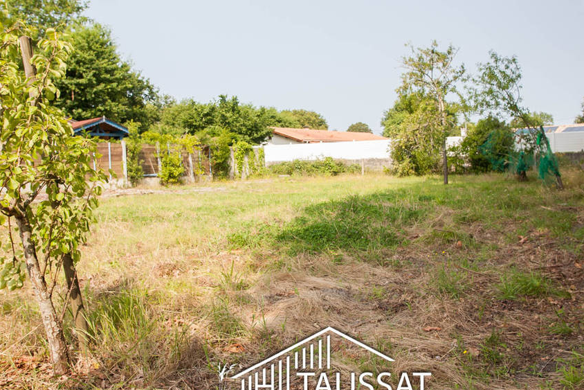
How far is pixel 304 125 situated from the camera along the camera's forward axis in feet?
200

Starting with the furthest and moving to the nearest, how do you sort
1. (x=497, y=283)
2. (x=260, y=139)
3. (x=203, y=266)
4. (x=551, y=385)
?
(x=260, y=139) → (x=203, y=266) → (x=497, y=283) → (x=551, y=385)

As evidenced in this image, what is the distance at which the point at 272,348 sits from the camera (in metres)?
2.78

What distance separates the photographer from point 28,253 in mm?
2411

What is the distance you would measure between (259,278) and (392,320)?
4.96 ft

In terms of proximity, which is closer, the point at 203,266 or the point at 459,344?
the point at 459,344

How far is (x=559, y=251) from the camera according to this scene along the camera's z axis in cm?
452

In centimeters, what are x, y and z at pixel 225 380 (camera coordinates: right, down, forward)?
(-39, 109, 247)

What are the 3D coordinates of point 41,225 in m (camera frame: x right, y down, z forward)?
(-1.43, 0.17, 2.40)

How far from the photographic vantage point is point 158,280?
13.0 ft

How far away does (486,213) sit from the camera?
665cm

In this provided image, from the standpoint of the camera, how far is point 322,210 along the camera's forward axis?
7373mm

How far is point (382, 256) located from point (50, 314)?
11.3 feet

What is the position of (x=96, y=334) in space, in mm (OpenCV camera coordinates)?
(-1262, 896, 2753)

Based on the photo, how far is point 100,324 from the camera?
9.74 ft

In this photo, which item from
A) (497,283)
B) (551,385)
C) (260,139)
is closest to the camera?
(551,385)

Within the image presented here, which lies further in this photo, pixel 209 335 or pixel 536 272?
pixel 536 272

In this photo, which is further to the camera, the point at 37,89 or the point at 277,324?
the point at 277,324

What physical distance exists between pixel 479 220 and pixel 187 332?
5.09 m

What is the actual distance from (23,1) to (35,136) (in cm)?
3528

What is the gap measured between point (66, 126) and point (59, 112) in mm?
85

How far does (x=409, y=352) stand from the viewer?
8.43 ft

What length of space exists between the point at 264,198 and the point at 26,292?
22.2 feet
